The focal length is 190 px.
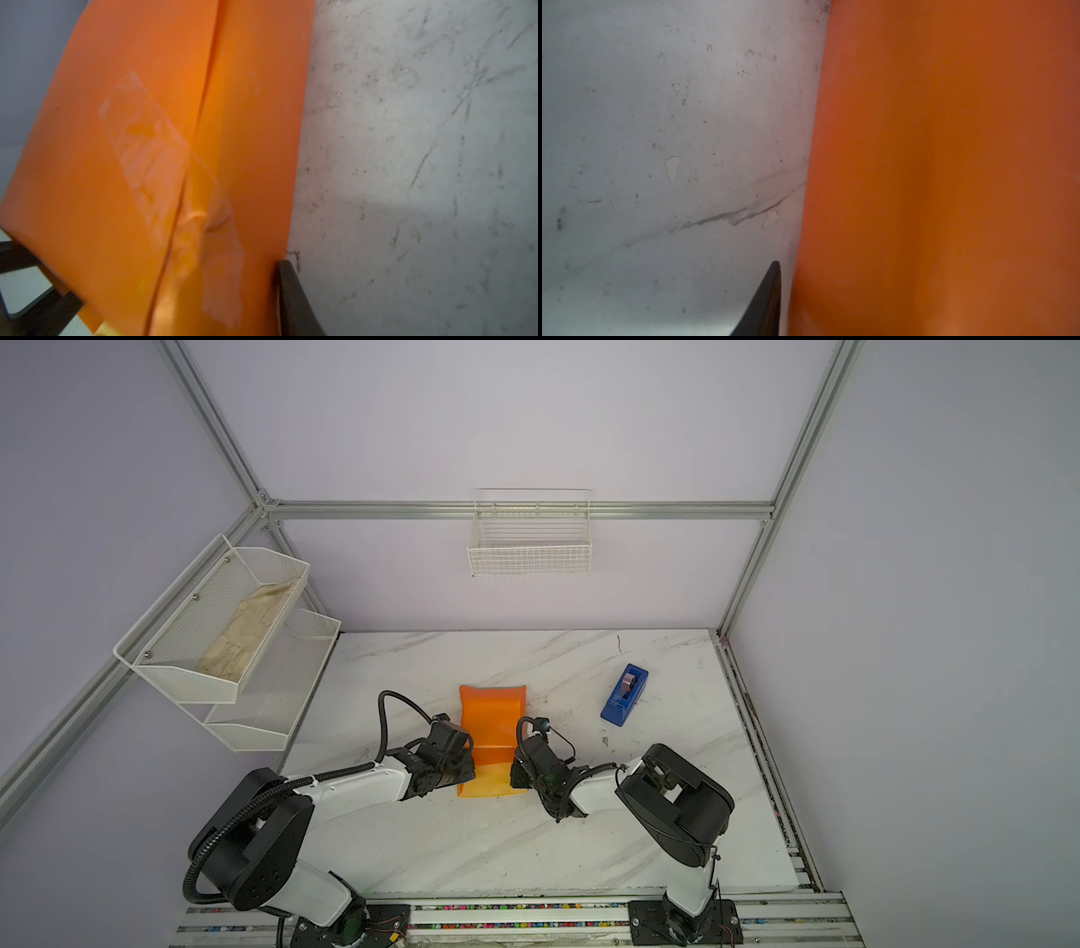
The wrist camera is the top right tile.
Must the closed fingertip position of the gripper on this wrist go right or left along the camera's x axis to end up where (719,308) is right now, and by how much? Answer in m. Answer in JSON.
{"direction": "left", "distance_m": 0.046}

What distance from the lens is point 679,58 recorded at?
0.318 feet

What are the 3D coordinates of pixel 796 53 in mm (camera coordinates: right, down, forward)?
(-6, -61, 108)

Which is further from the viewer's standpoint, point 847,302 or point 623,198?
point 623,198

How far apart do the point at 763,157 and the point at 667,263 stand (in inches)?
2.73

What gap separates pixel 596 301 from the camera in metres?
0.089

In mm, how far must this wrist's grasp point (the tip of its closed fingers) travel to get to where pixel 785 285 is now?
20

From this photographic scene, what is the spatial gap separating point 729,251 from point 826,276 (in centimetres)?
5.3

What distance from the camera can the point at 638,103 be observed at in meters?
0.093

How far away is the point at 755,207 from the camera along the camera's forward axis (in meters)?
0.103

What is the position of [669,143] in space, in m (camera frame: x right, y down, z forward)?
(-0.070, -0.011, 0.096)

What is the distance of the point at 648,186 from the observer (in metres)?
0.094

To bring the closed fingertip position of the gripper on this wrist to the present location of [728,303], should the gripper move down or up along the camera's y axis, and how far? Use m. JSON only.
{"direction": "down", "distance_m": 0.017}

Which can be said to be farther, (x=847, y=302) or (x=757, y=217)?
(x=757, y=217)

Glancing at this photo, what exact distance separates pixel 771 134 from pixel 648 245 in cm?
8.0

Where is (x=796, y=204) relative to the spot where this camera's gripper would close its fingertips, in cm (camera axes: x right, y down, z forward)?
(-0.6, -3.0, 1.2)

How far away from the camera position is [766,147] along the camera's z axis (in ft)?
0.343

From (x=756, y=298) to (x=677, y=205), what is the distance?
60 millimetres

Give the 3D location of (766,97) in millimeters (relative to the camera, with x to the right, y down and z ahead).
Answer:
(-23, -36, 105)

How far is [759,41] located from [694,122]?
5.4 centimetres

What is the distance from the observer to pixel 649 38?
9.4 centimetres

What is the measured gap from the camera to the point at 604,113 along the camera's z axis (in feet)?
0.297

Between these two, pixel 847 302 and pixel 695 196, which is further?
pixel 695 196

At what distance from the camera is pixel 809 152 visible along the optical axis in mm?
109
